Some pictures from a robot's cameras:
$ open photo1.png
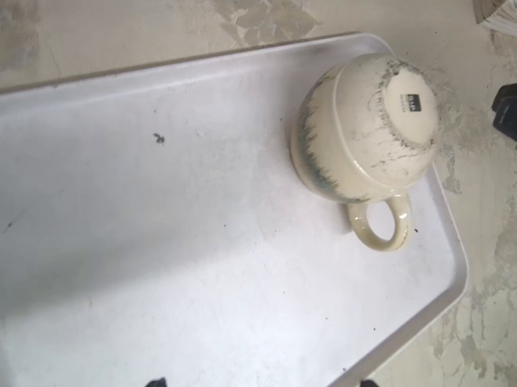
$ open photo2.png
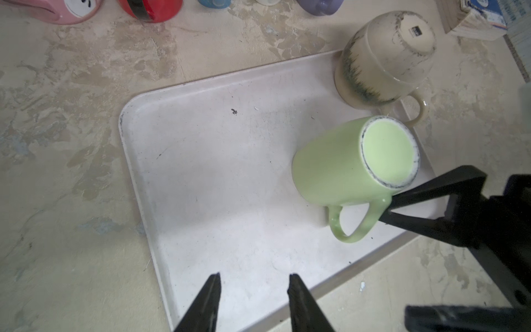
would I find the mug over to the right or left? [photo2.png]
right

